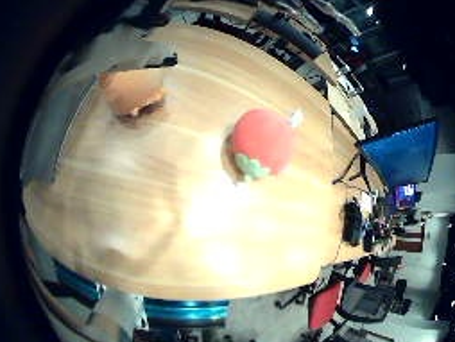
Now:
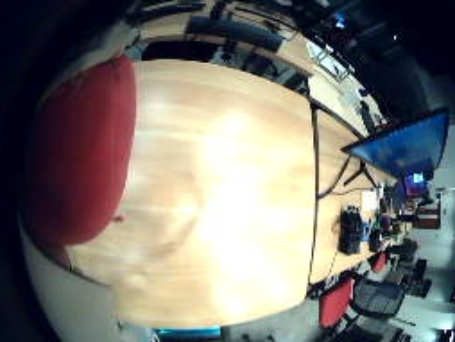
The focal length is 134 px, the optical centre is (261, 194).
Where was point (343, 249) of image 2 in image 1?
[347, 237]
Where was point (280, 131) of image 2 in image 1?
[311, 117]
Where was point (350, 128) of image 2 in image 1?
[355, 137]
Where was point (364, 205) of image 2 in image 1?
[363, 204]
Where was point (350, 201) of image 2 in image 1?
[353, 195]
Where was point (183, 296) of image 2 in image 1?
[206, 248]
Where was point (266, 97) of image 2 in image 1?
[302, 89]
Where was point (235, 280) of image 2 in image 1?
[267, 235]
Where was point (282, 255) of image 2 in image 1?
[307, 219]
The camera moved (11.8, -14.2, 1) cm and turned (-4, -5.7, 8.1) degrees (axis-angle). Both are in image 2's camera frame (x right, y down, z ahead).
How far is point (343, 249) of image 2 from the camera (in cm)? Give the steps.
Match in image 1: (347, 237)
Lens distortion: too large to triangulate
Estimated depth ≈ 51.1 cm
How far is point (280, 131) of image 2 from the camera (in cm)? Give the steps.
Match in image 1: (311, 117)
Lens distortion: too large to triangulate
Estimated depth ≈ 36.7 cm
